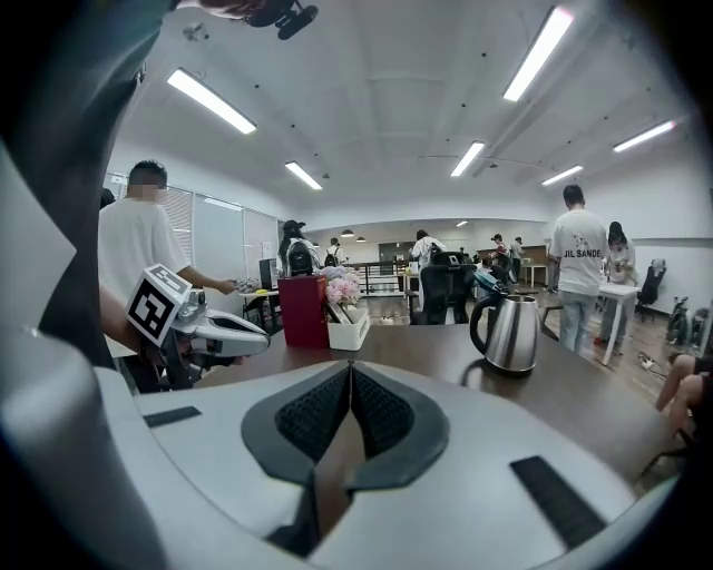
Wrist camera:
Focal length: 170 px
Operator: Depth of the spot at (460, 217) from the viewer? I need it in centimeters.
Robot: Approximately 404.9cm.
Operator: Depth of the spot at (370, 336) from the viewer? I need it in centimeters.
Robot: Approximately 70.7cm.
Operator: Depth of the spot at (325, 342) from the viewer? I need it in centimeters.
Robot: Approximately 62.5cm.
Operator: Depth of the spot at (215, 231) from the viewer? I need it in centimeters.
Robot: Approximately 233.3cm.
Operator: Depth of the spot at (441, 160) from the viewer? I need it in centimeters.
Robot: Approximately 346.6cm.
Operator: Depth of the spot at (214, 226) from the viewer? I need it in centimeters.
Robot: Approximately 230.8cm.
